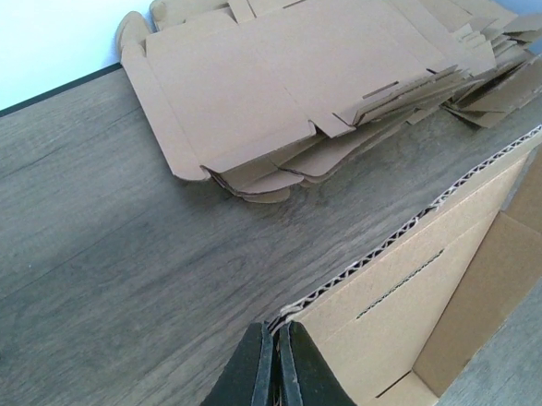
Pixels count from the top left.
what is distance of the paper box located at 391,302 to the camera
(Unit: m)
The camera is 0.144 m from the paper box located at 391,302.
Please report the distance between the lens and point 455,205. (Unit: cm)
12.4 cm, roughly.
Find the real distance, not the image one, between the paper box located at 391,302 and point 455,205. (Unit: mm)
Estimated: 47 mm.
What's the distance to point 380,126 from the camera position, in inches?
Roughly 15.8 in from the viewpoint.
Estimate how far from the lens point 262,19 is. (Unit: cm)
Roughly 49.8 cm.
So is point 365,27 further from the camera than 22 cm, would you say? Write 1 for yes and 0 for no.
1
